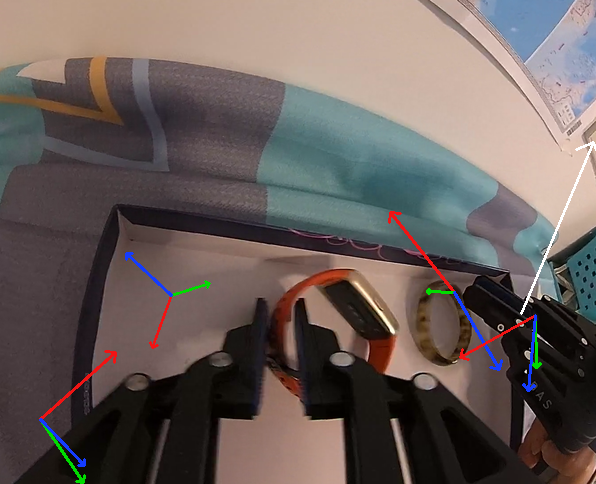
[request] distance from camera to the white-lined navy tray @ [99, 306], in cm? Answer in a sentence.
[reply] The range from the camera to the white-lined navy tray @ [99, 306] is 8.4 cm.
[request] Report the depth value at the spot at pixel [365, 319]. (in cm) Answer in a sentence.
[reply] In camera coordinates, the spot at pixel [365, 319] has a depth of 13.2 cm.
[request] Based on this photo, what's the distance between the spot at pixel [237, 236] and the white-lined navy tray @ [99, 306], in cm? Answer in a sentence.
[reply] Taking depth into account, the spot at pixel [237, 236] and the white-lined navy tray @ [99, 306] are 6.8 cm apart.
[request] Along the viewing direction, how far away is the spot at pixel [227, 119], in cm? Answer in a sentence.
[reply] From where the picture was taken, the spot at pixel [227, 119] is about 14.9 cm away.
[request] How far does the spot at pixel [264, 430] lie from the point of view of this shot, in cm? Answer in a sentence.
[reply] Along the camera's viewing axis, the spot at pixel [264, 430] is 10.3 cm out.
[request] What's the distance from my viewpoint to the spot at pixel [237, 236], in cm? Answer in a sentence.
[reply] The camera sees the spot at pixel [237, 236] at a depth of 11.9 cm.
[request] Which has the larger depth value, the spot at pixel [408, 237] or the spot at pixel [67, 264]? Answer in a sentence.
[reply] In this photo, of the spot at pixel [408, 237] and the spot at pixel [67, 264], the more distant one is the spot at pixel [408, 237].
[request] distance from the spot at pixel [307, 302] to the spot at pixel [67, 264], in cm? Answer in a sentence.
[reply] The estimated distance from the spot at pixel [67, 264] to the spot at pixel [307, 302] is 12.5 cm.
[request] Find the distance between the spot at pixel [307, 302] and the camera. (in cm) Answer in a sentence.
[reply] In this image, the depth of the spot at pixel [307, 302] is roughly 14.0 cm.
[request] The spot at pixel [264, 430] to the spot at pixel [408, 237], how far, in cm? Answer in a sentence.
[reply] distance from the spot at pixel [264, 430] to the spot at pixel [408, 237] is roughly 15.7 cm
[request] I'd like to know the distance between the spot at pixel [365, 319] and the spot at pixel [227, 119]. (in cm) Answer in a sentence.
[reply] The Euclidean distance from the spot at pixel [365, 319] to the spot at pixel [227, 119] measures 13.8 cm.
